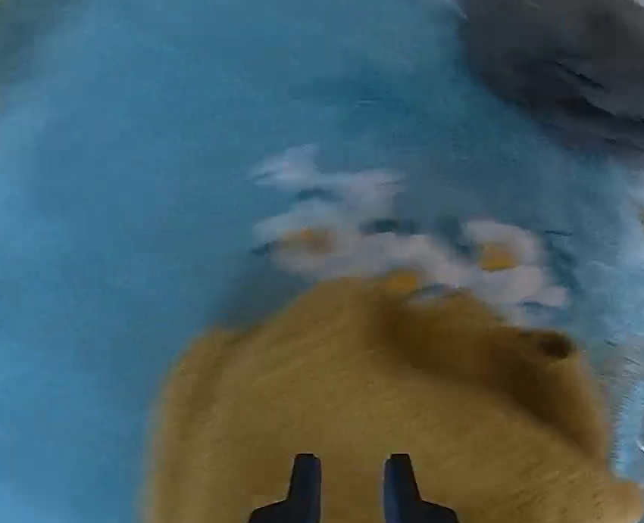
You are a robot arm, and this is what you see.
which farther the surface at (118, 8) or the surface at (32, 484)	The surface at (118, 8)
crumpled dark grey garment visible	Y
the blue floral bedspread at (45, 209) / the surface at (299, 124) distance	16.8cm
